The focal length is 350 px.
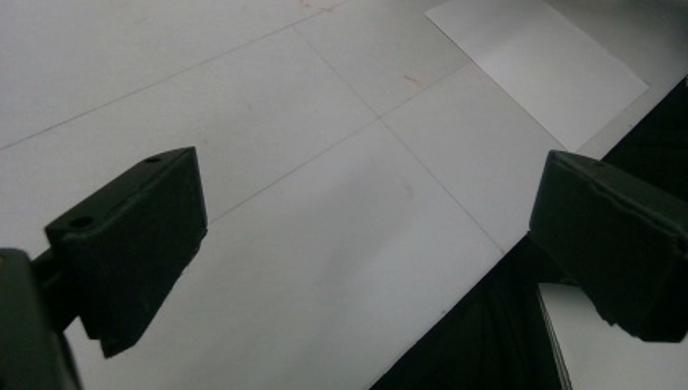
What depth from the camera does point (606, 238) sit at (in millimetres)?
68

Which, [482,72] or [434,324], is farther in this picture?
[482,72]

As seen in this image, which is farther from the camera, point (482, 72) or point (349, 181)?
point (482, 72)

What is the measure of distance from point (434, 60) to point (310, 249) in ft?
0.525

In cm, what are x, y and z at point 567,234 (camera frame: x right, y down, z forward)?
(5.0, 0.9, 7.8)

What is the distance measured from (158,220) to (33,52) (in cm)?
20.8

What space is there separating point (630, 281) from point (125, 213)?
0.301 ft

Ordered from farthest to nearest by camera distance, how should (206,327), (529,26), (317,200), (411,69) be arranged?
(529,26) → (411,69) → (317,200) → (206,327)

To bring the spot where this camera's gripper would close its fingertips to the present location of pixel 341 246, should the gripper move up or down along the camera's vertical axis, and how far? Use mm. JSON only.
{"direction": "down", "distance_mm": 31}

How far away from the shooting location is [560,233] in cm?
8.0

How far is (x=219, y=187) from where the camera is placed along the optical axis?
0.601 feet

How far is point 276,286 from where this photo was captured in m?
0.167

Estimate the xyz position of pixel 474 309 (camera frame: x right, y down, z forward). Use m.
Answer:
(0.066, 0.058, 0.178)

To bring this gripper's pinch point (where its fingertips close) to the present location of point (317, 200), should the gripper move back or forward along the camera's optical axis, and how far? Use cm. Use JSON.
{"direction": "forward", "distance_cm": 8.1}

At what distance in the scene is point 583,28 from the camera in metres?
0.285

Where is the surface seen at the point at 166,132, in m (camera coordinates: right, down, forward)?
(-0.097, -0.034, 0.192)

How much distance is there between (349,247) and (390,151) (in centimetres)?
6.4

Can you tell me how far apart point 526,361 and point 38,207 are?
247mm

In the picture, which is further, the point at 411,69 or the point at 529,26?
the point at 529,26

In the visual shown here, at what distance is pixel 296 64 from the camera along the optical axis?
22.5 centimetres

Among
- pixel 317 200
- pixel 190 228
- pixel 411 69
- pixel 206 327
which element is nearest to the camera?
pixel 190 228

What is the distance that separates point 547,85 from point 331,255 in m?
0.202

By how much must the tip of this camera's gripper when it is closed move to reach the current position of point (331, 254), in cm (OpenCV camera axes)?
(-1.1, 3.4, 7.0)

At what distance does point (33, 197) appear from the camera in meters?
0.166

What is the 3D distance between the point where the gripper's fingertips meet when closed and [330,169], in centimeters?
9.1

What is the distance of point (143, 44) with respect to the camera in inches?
8.40

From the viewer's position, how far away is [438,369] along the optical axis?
0.536ft
